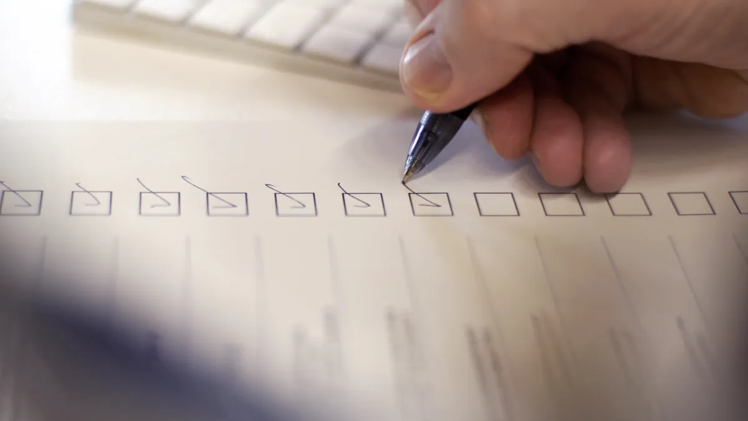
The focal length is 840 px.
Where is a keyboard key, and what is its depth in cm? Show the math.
Location: (337, 44)
Edges: (304, 45), (370, 41)
Apparent span = √((370 - 304)² + (45 - 41)²) = 66 px
True span ≈ 1.7 cm
Depth = focal length · true span / apparent span = 840 · 1.7 / 66 = 21.6 cm
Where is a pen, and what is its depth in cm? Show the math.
Location: (433, 138)
Edges: (402, 182), (474, 103)
Apparent span = √((474 - 402)² + (182 - 103)²) = 107 px
True span ≈ 2.4 cm
Depth = focal length · true span / apparent span = 840 · 2.4 / 107 = 18.8 cm
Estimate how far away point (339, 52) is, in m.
0.21
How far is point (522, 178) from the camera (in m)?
0.19
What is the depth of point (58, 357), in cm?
15.2
